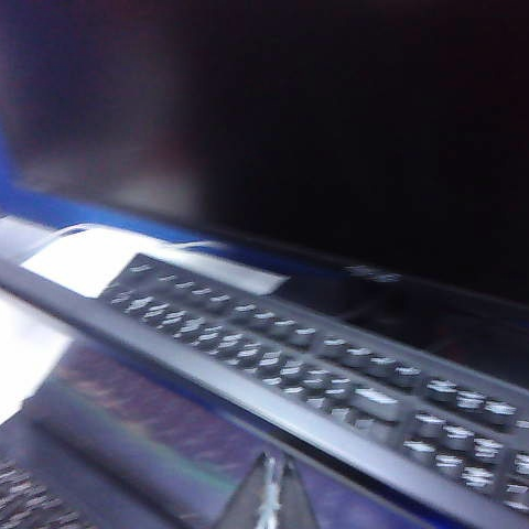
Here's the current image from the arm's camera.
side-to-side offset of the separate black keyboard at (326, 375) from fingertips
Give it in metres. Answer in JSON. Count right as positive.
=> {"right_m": 0.008}
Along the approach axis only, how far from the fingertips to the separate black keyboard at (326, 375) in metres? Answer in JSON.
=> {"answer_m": 0.212}
